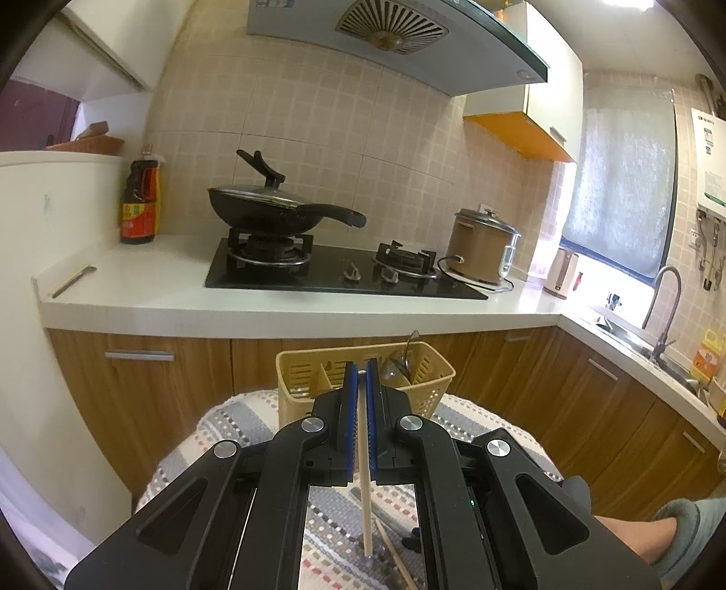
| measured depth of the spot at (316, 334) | 0.468 metres. |
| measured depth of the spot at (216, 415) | 0.330 metres. |
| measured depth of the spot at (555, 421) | 0.838 metres. |
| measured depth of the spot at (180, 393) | 0.418 metres. |
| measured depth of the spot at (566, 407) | 0.802 metres. |
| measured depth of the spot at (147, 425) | 0.410 metres. |
